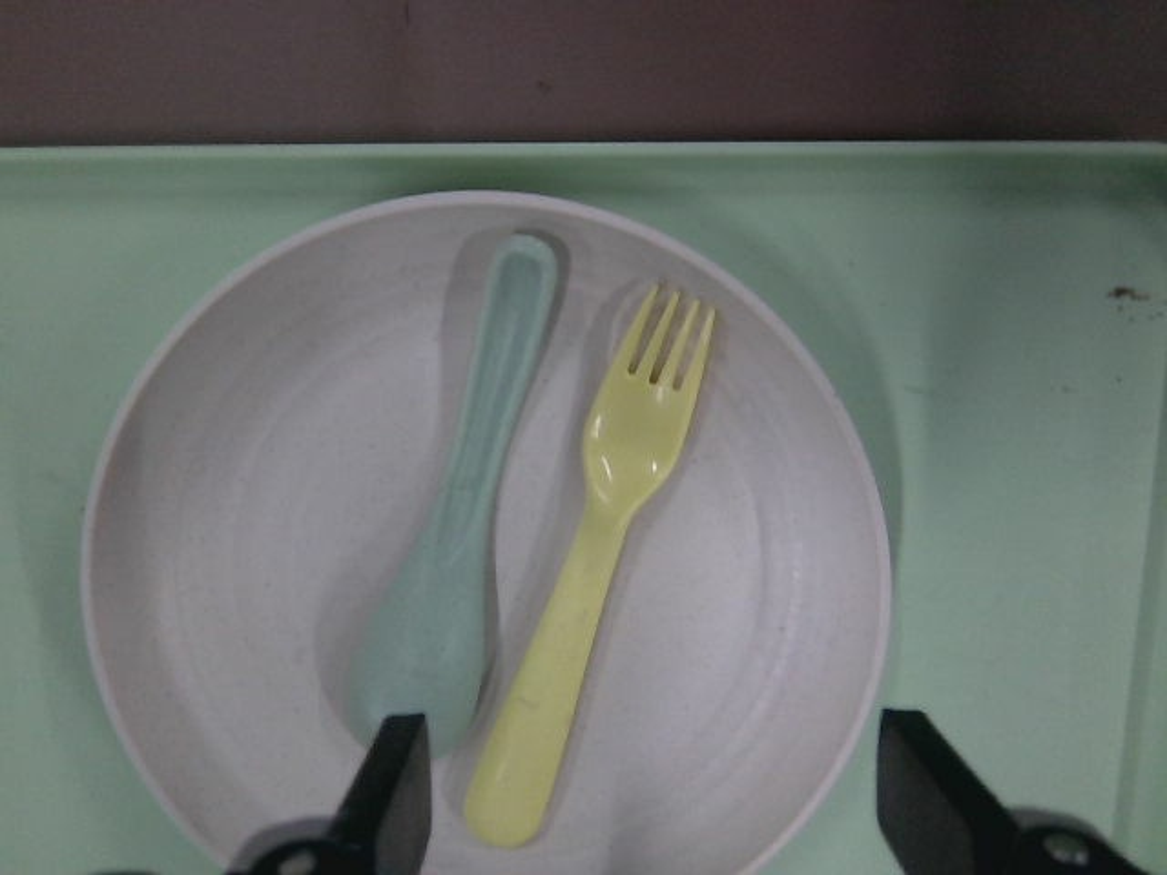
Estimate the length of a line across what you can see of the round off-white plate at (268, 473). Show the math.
Real span ≈ 19.5 cm
Edges: (86, 533), (885, 533)
Span in the image = 885 − 86 = 799 px
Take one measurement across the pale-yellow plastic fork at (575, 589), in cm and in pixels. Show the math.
Real span ≈ 15.4 cm
Edges: (482, 840), (675, 324)
Span in the image = √((675 − 482)² + (840 − 324)²) = 551 px
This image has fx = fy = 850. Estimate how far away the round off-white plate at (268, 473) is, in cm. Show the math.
Distance = focal length × real span ÷ span in the image = 850 × 19.5 ÷ 799 = 20.7 cm
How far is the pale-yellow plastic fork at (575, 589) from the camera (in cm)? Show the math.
Distance = focal length × real span ÷ span in the image = 850 × 15.4 ÷ 551 = 23.8 cm
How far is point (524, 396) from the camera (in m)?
0.222
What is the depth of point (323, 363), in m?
0.219
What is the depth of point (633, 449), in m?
0.221
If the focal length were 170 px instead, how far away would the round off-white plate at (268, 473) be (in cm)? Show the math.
Distance = focal length × real span ÷ span in the image = 170 × 19.5 ÷ 799 = 4.1 cm
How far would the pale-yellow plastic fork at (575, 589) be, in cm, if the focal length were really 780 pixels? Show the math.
Distance = focal length × real span ÷ span in the image = 780 × 15.4 ÷ 551 = 21.8 cm
